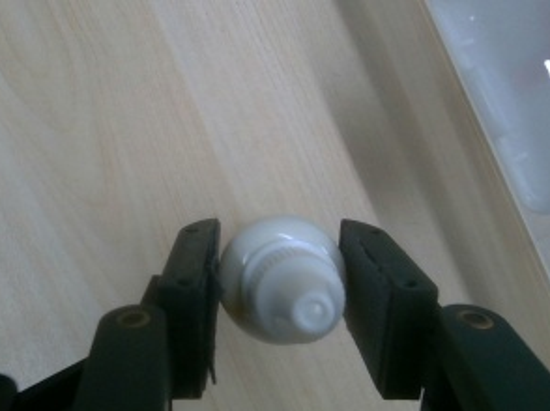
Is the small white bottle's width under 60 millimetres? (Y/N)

Y

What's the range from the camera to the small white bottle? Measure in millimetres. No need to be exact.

82

